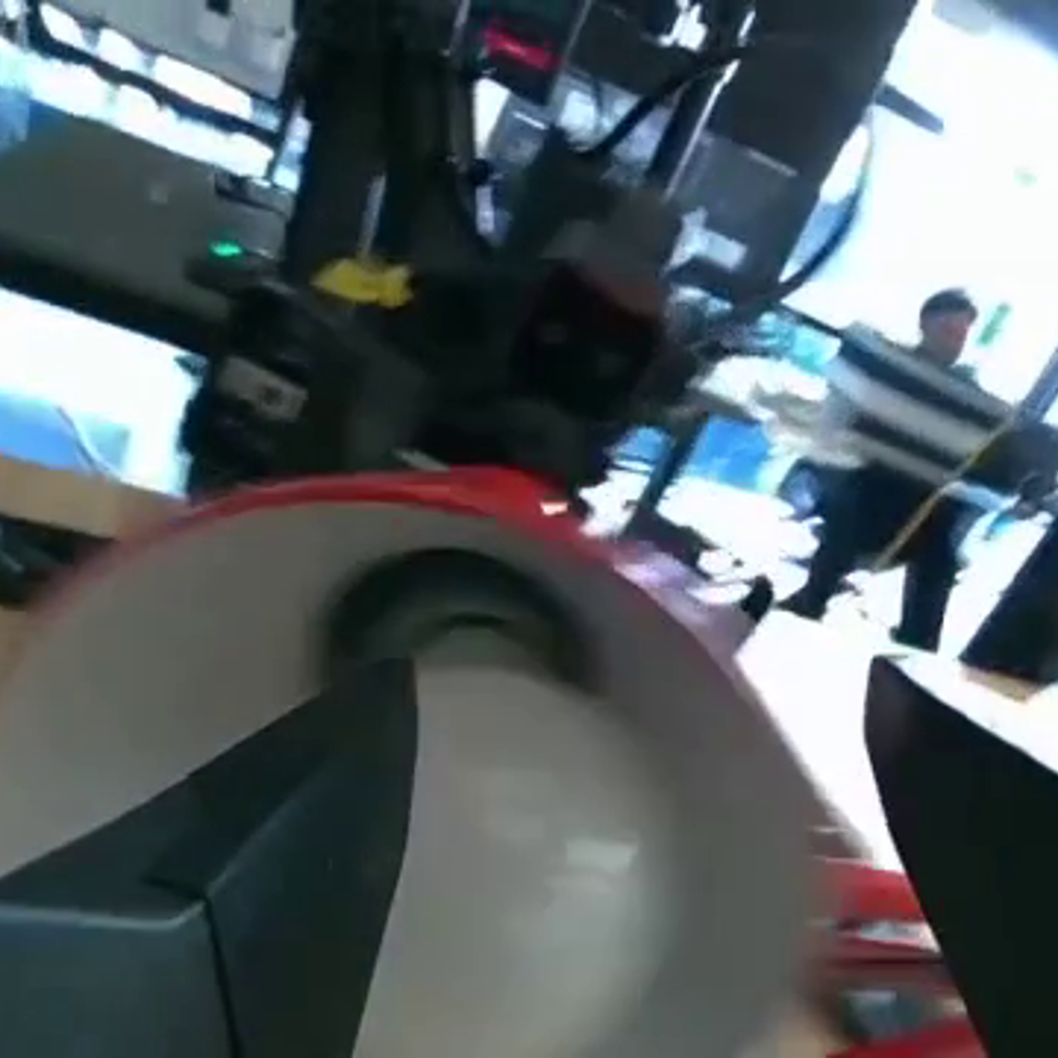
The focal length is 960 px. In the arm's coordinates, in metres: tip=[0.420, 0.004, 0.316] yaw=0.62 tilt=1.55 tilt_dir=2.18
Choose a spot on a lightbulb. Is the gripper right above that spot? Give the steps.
Lightbulb: pixel (545, 809)
Spot straight below the gripper: (471, 1017)
Gap right in the picture ≈ 0.001 m
Gap up in the picture ≈ 0.017 m
Picture right, in the arm's axes = (cos(yaw), sin(yaw)) = (cos(0.62), sin(0.62)) = (0.814, 0.581)
Picture up, in the arm's axes = (-sin(yaw), cos(yaw)) = (-0.581, 0.814)
Move = gap right × picture right + gap up × picture up = 0.001 × (0.814, 0.581) + 0.017 × (-0.581, 0.814) = (-0.009, 0.014) m
Goal = tip + move = (0.420, 0.004) + (-0.009, 0.014) = (0.411, 0.018) m
Distance to move = √((-0.009)² + 0.014²) = 0.017 m
Lined up (within 0.02 m)? 0.017 < 0.02, so yes
